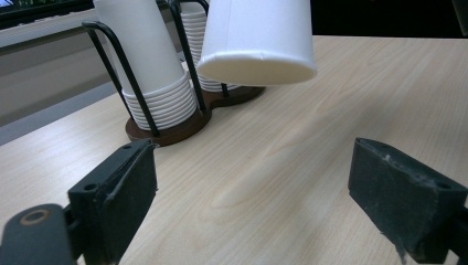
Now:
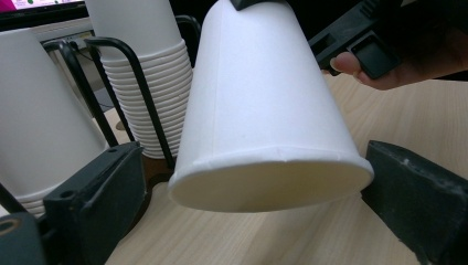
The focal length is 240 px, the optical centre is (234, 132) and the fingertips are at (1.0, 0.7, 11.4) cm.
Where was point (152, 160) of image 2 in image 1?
[210, 93]
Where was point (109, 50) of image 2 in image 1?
[190, 5]
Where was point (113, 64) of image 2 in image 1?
[191, 16]
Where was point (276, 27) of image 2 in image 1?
out of view
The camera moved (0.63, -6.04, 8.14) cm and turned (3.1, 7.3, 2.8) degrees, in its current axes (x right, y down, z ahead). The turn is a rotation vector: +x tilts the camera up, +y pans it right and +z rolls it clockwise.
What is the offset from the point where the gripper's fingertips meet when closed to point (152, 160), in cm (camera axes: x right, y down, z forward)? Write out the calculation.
Match in image 1: (210, 93)
Lens distortion: small
Without the rotation = (210, 93) rotated by (-3.1, -7.3, -2.8) degrees = (177, 108)
Parallax in y = 108 − 160 = -52 px
Pixels from centre = 108 − 132 = -24 px
Depth = (focal length × move down − pixels from centre × move ahead) ÷ parallax = (240 × (-6.04) − (-24) × 8.14) ÷ (-52) = (-1449.6 − (-195.36)) ÷ (-52) = -1254.24 ÷ (-52) = 24.1 cm
Right of the camera = (x − centre x) × depth ÷ focal length = (152 − 234) × 24.1 ÷ 240 = -8.2 cm
Down from the camera = (y − centre y) × depth ÷ focal length = (160 − 132) × 24.1 ÷ 240 = 2.8 cm
Offset = (right, down, depth) − fingertips = (-8.2, 2.8, 24.1) − (1.0, 0.7, 11.4) = (-9.2, 2.1, 12.7) cm
Would closing now pinch that exact spot? no
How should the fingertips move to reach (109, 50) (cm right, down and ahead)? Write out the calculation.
Match in image 1: (190, 5)
Lens distortion: small
Without the rotation = (190, 5) rotated by (-3.1, -7.3, -2.8) degrees = (153, 20)
Parallax in x = 153 − 109 = 44 px
Pixels from centre = 153 − 234 = -81 px
Depth = (focal length × move right − pixels from centre × move ahead) ÷ parallax = (240 × 0.63 − (-81) × 8.14) ÷ 44 = (151.2 − (-659.34)) ÷ 44 = 810.54 ÷ 44 = 18.4 cm
Right of the camera = (x − centre x) × depth ÷ focal length = (109 − 234) × 18.4 ÷ 240 = -9.6 cm
Down from the camera = (y − centre y) × depth ÷ focal length = (50 − 132) × 18.4 ÷ 240 = -6.3 cm
Offset = (right, down, depth) − fingertips = (-9.6, -6.3, 18.4) − (1.0, 0.7, 11.4) = (-10.6, -7.0, 7.0) cm
Would closing now pinch that exact spot? no
